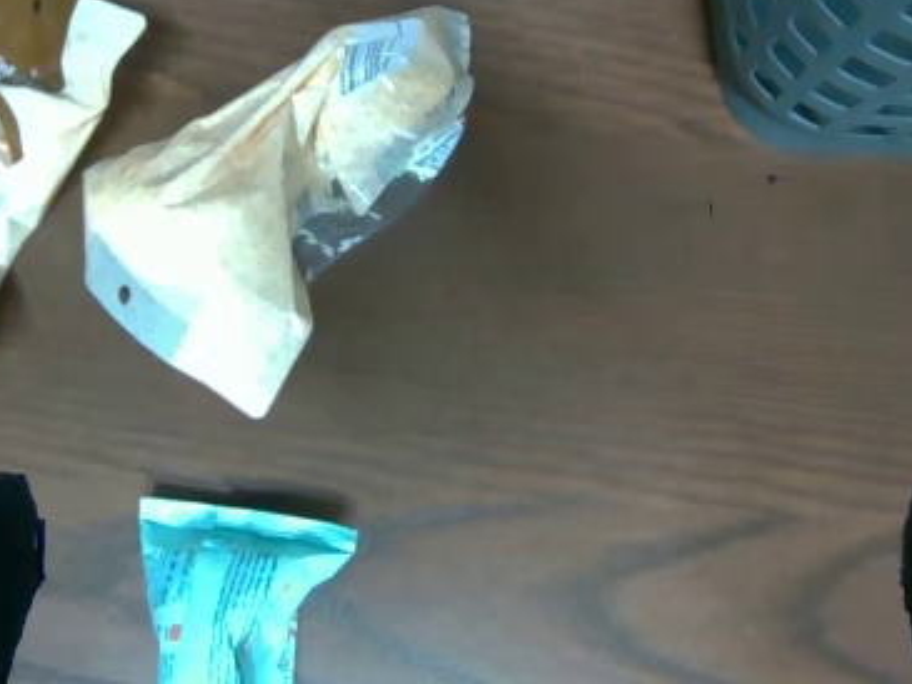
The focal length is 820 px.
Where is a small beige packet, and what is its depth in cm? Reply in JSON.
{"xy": [226, 210], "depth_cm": 31.6}
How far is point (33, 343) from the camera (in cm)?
35.1
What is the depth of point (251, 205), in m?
0.32
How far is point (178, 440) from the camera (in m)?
0.34
